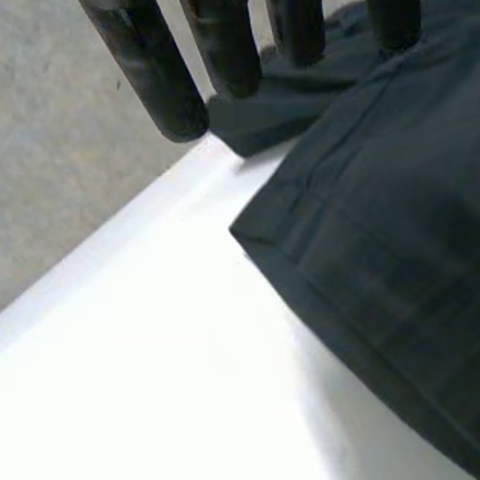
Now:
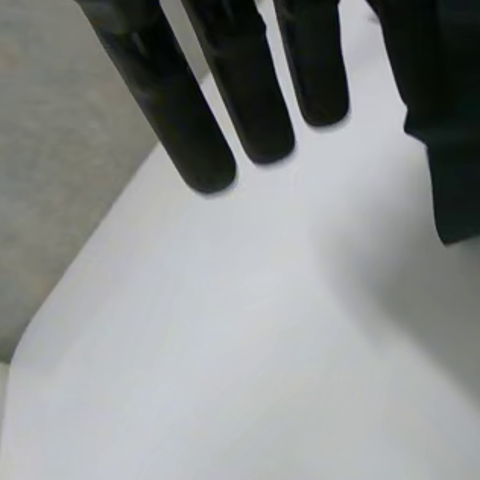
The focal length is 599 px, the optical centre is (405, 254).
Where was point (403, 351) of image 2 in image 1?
[261, 324]
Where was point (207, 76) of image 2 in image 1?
[178, 161]
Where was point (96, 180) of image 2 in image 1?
[59, 228]
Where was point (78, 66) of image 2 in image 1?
[71, 132]
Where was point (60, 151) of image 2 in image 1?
[35, 198]
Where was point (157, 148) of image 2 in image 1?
[120, 211]
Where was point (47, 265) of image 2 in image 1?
out of view
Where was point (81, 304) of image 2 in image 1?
[16, 327]
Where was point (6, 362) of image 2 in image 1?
out of view
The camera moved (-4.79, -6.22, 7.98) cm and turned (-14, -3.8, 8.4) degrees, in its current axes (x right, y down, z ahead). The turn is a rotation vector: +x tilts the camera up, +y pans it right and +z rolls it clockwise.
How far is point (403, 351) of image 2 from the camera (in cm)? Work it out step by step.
Same point in image 1: (261, 324)
Lens distortion: small
With the camera's turn undone = (261, 324) rotated by (14, 3.8, -8.4) degrees = (304, 195)
Parallax in y = 195 − 351 = -156 px
Pixels from centre = 195 − 254 = -59 px
Depth = (focal length × move down − pixels from centre × move ahead) / parallax = (599 × (-6.22) − (-59) × 7.98) / (-156) = (-3725.78 − (-470.82)) / (-156) = -3254.96 / (-156) = 20.9 cm
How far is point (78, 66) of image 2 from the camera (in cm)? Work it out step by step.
Same point in image 1: (71, 132)
Lens distortion: small
With the camera's turn undone = (71, 132) rotated by (14, 3.8, -8.4) degrees = (74, 28)
Parallax in y = 28 − 66 = -38 px
Pixels from centre = 28 − 254 = -226 px
Depth = (focal length × move down − pixels from centre × move ahead) / parallax = (599 × (-6.22) − (-226) × 7.98) / (-38) = (-3725.78 − (-1803.48)) / (-38) = -1922.3 / (-38) = 50.6 cm
